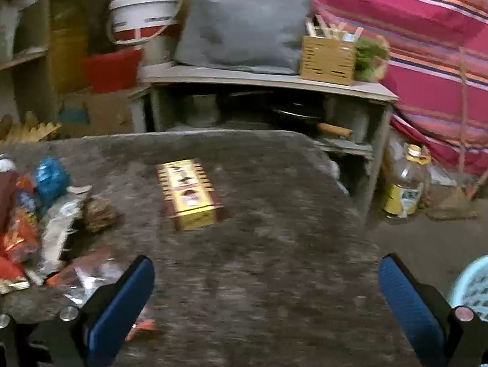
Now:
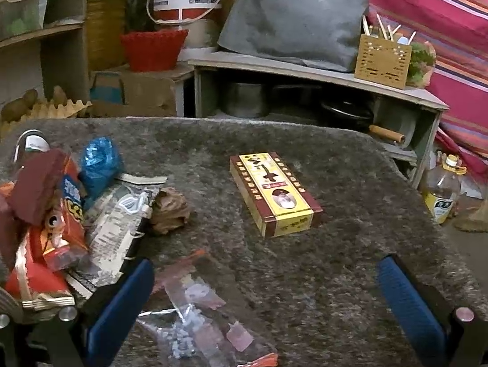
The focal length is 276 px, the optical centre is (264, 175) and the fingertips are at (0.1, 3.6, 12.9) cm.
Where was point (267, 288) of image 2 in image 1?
[167, 272]
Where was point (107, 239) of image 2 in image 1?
[51, 237]
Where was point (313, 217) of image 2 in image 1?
[216, 212]
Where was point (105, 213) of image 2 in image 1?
[52, 217]
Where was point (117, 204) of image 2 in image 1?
[60, 210]
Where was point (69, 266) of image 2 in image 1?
[25, 259]
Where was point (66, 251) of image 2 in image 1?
[21, 247]
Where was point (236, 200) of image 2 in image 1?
[158, 202]
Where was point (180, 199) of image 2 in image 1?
[105, 203]
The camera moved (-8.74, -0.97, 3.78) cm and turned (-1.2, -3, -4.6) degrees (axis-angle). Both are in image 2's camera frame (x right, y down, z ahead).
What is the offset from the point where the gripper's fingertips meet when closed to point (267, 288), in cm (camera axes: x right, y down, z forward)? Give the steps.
Match in image 1: (167, 272)
Lens distortion: too large to triangulate
Estimated depth: about 19.9 cm
Right of the camera: about 0.2 cm
Down from the camera: about 8.6 cm
From the fingertips = (right, down, depth) - fingertips = (0.2, 8.6, 19.9) - (0.1, 3.6, 12.9) = (0.1, 5.0, 7.0) cm
Would closing now pinch that exact spot? no
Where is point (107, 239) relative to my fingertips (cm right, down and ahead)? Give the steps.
Match in image 1: (51, 237)
Lens distortion: too large to triangulate
Estimated depth: about 19.5 cm
Right of the camera: about -12.9 cm
Down from the camera: about 5.3 cm
From the fingertips = (right, down, depth) - fingertips = (-12.9, 5.3, 19.5) - (0.1, 3.6, 12.9) = (-13.0, 1.7, 6.6) cm
Would closing now pinch that exact spot? no
